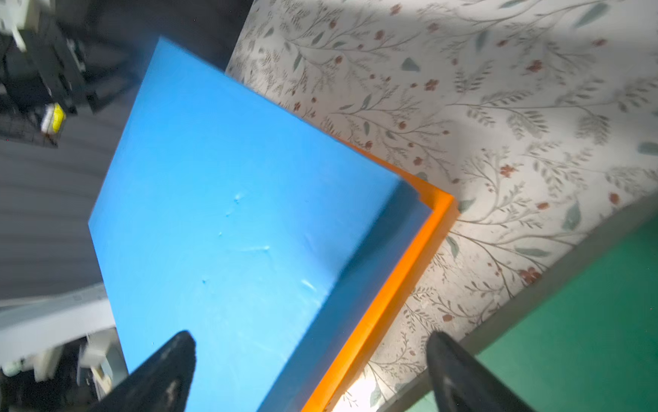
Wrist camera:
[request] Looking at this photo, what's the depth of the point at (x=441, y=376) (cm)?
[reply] About 9.7 cm.
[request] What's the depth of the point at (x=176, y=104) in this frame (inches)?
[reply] Depth: 9.5 in.
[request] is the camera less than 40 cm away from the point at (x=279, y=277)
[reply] yes
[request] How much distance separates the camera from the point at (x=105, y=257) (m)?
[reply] The camera is 0.283 m from the point at (x=105, y=257).
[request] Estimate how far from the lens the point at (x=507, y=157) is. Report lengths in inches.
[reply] It's 12.0 in away.
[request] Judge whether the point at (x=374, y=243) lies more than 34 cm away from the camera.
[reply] no
